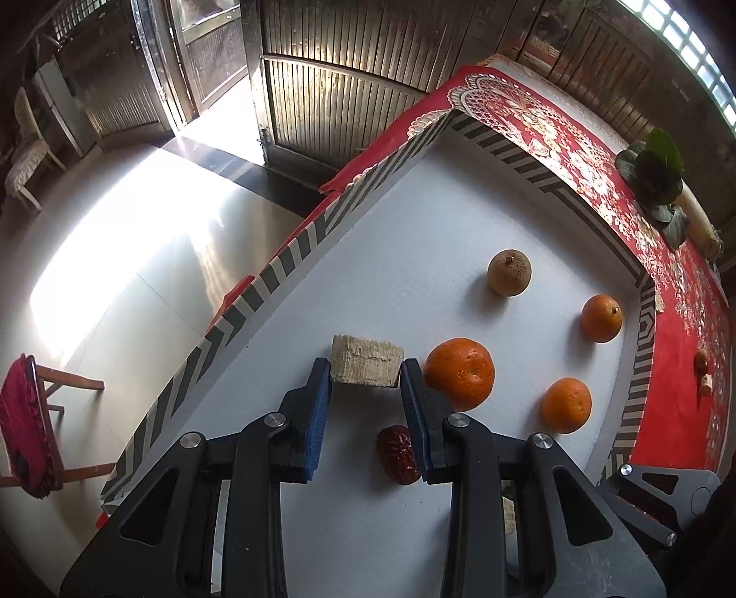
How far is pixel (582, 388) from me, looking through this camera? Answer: 117mm
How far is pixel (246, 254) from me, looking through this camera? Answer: 1023mm
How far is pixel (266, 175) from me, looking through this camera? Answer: 1157mm
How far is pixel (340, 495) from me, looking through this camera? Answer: 111mm
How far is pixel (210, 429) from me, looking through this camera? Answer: 114mm
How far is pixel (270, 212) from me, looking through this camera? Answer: 1092mm
